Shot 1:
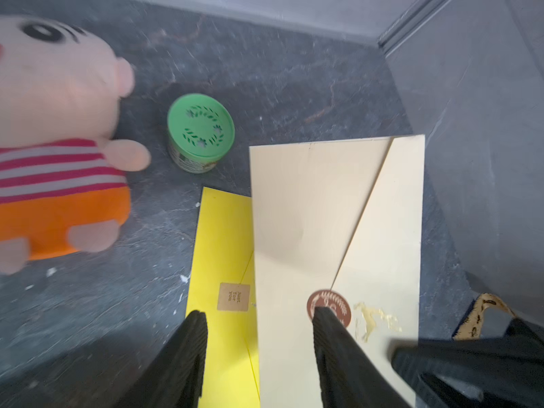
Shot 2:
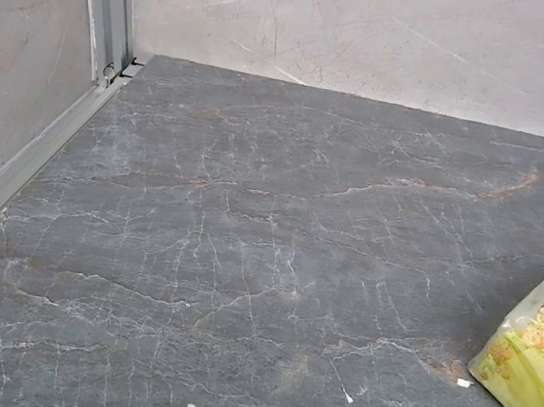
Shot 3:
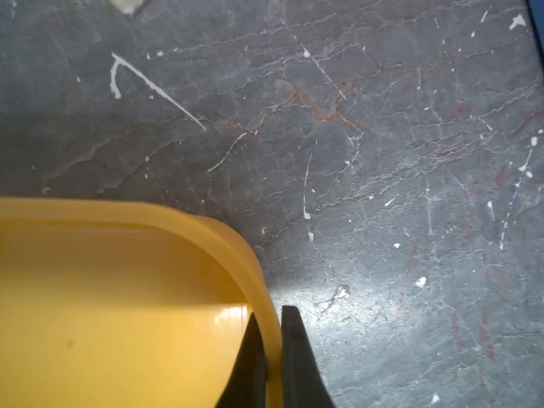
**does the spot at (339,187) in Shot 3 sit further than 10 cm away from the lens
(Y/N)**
Y

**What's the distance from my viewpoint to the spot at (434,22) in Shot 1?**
46.7 cm

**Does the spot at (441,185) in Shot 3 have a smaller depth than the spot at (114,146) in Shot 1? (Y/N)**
Y

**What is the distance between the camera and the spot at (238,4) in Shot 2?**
45.0 cm

